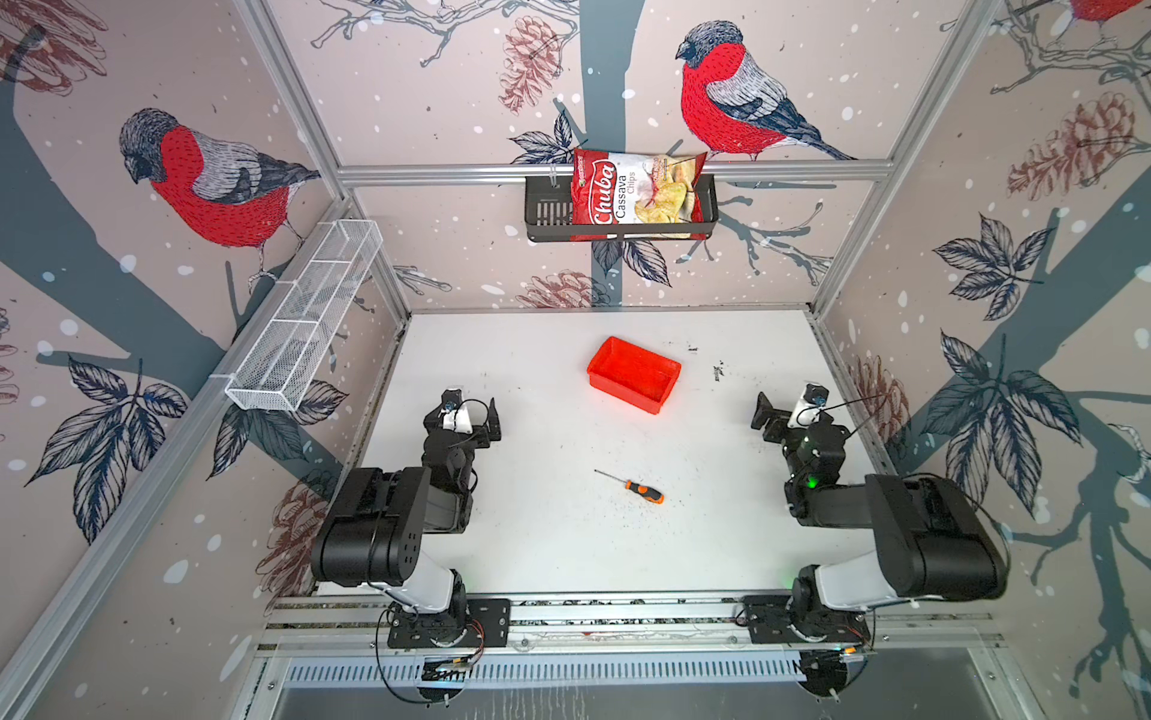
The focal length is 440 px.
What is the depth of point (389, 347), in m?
1.212
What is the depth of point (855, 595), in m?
0.572
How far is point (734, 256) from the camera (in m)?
1.162
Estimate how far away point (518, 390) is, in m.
1.069
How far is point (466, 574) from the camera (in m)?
0.819
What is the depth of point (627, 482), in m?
0.898
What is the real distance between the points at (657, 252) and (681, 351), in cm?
26.7
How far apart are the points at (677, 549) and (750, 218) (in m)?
0.776
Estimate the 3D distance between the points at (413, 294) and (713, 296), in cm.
85.6
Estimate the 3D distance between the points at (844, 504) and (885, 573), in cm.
13.2
